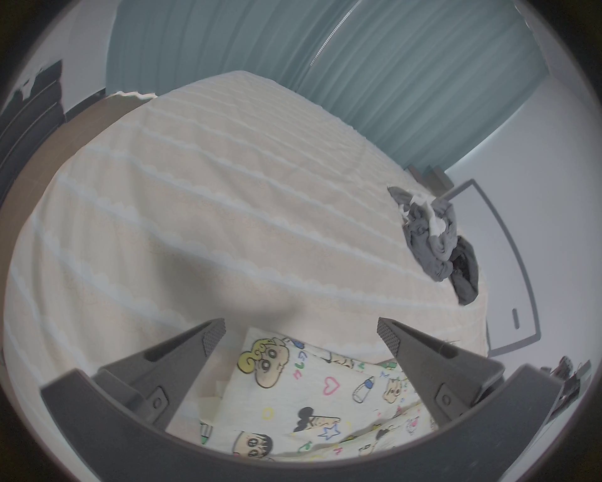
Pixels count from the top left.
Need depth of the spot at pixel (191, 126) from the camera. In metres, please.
0.236 metres
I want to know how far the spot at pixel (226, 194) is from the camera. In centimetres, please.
20.7 centimetres
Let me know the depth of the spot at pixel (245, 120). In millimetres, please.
326 millimetres
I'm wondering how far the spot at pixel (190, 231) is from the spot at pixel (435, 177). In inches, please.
84.9 inches
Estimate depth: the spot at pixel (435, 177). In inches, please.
55.2 inches
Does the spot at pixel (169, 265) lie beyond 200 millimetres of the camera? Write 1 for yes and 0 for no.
0
